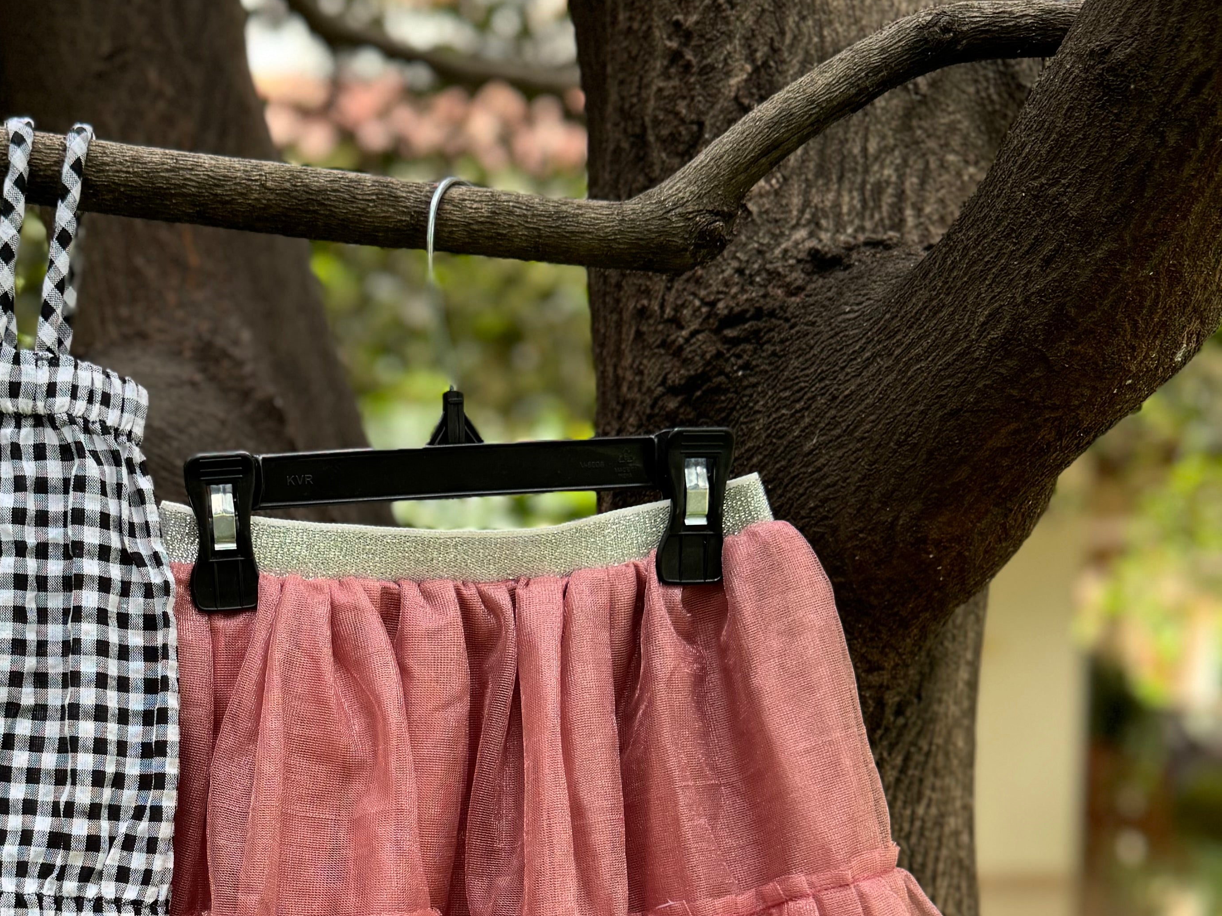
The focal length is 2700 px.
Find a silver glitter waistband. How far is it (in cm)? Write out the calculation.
Location: (457, 543)
Edge pixels: (172, 553), (768, 518)
Size in pixels = √((768 − 172)² + (553 − 518)²) = 597 px
Real size ≈ 28.6 cm
Depth = focal length × real size / size in pixels = 2700 × 28.6 / 597 = 129.3 cm
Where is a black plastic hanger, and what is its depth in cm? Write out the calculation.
Location: (457, 480)
Edge pixels: (193, 505), (727, 475)
Size in pixels = √((727 − 193)² + (505 − 475)²) = 535 px
Real size ≈ 25.4 cm
Depth = focal length × real size / size in pixels = 2700 × 25.4 / 535 = 128.2 cm
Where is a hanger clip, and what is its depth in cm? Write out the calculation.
Location: (694, 505)
Edge pixels: (689, 589), (699, 423)
Size in pixels = √((699 − 689)² + (589 − 423)²) = 166 px
Real size ≈ 7.9 cm
Depth = focal length × real size / size in pixels = 2700 × 7.9 / 166 = 128.5 cm
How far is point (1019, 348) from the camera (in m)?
1.246
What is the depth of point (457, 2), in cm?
331.0
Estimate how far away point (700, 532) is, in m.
1.283
